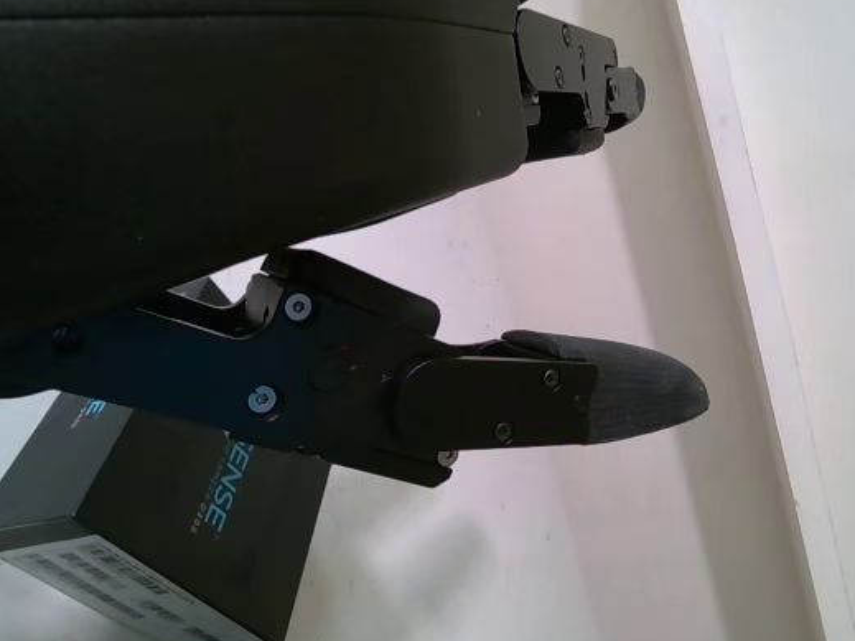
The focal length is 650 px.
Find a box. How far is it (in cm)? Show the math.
Pixel: (173, 526)
Opposite edges: (1, 483), (302, 571)
Apparent size = sqrt((302 - 1)^2 + (571 - 483)^2) = 314 px
Real size ≈ 8.6 cm
Depth = focal length * real size / apparent size = 650 * 8.6 / 314 = 17.8 cm
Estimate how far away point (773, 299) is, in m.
0.451
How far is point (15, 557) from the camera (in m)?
0.157
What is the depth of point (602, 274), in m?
0.507
